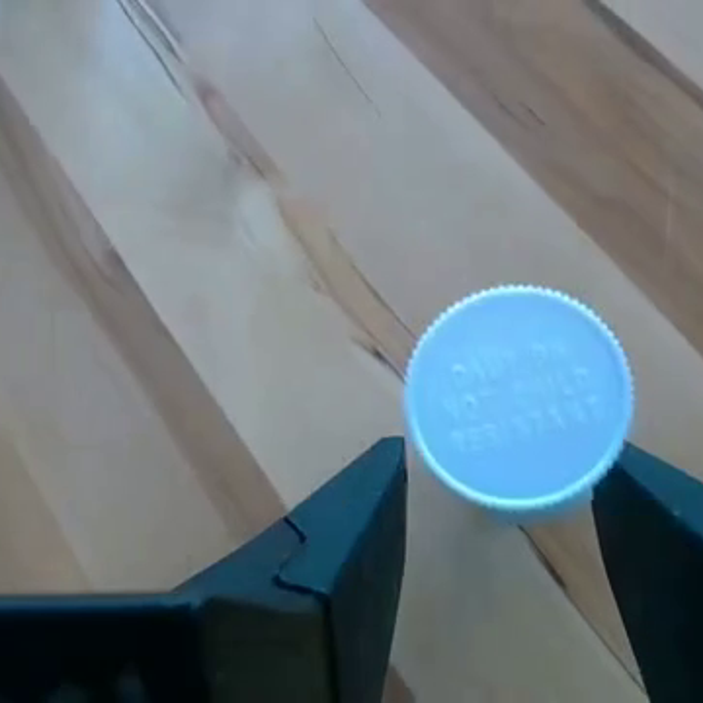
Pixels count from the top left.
The range from the camera to the round cap is 7.3 centimeters.
